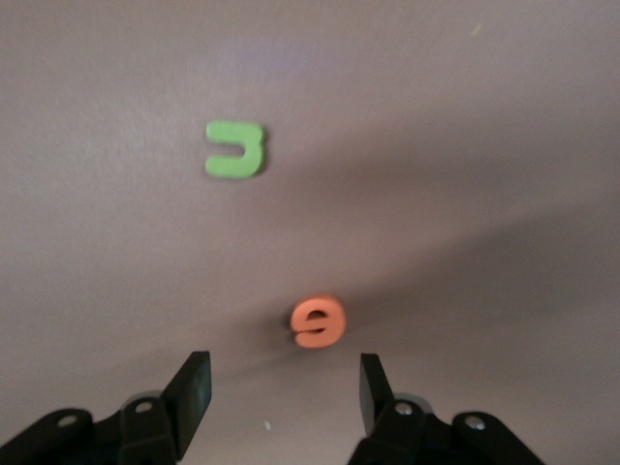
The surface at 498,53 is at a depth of 16 centimeters.
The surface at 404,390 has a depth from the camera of 20 centimeters.
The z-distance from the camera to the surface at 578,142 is 17 centimeters.
